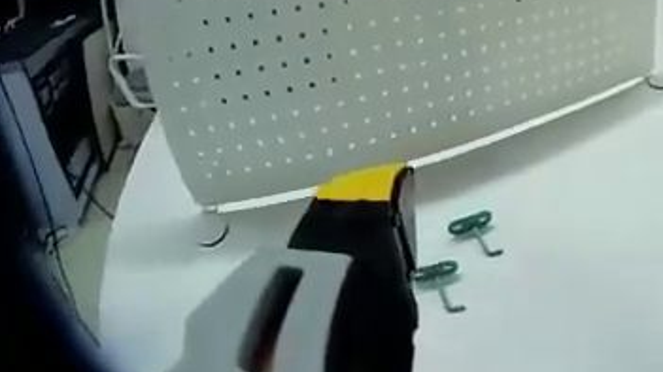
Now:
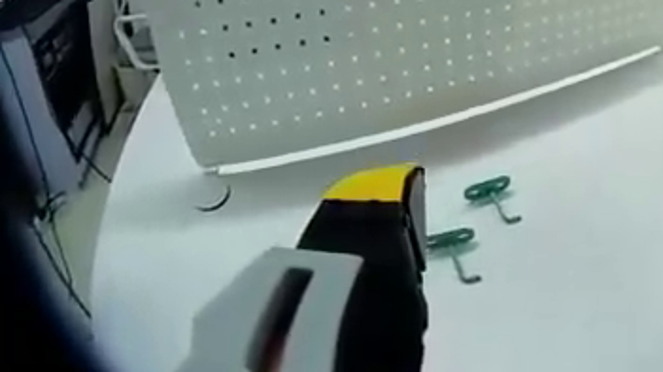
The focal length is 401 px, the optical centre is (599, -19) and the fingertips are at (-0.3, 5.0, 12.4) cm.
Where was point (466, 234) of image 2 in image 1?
[451, 267]
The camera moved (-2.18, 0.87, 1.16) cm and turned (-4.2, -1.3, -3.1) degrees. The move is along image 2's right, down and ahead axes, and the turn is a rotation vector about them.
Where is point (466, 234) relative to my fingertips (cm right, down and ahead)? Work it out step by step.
In image 1: (451, 267)
Lens distortion: too large to triangulate
Estimated depth ≈ 24.9 cm
Right of the camera ≈ -10.2 cm
Down from the camera ≈ 19.4 cm
From the fingertips = (right, down, depth) − fingertips = (-10.2, 19.4, 24.9) − (-0.3, 5.0, 12.4) = (-9.9, 14.4, 12.5) cm
Would the fingertips close on that exact spot? no
